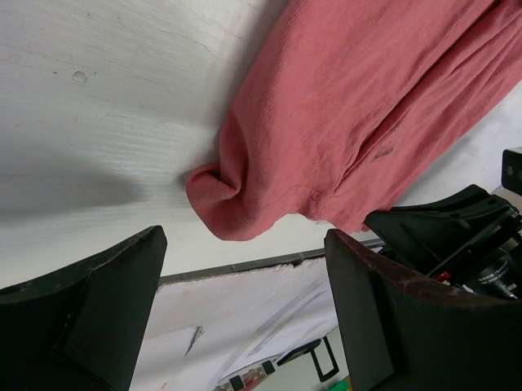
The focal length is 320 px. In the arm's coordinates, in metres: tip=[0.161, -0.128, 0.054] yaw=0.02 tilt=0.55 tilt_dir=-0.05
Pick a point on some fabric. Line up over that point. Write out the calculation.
Fabric: at (360, 89)
Going straight down, the gripper lands at: (222, 204)
Gap right in the image ≈ 0.092 m
Gap up in the image ≈ 0.028 m
Image right, in the arm's axes = (cos(yaw), sin(yaw)) = (cos(0.02), sin(0.02)) = (1.000, 0.020)
Image up, in the arm's axes = (-sin(yaw), cos(yaw)) = (-0.020, 1.000)
Move = gap right × image right + gap up × image up = 0.092 × (1.000, 0.020) + 0.028 × (-0.020, 1.000) = (0.091, 0.030) m
Goal = tip + move = (0.161, -0.128) + (0.091, 0.030) = (0.252, -0.098) m
Distance to move = √(0.091² + 0.030²) = 0.096 m
Lined up before the move (within 0.02 m)? 0.096 ≥ 0.02, so no
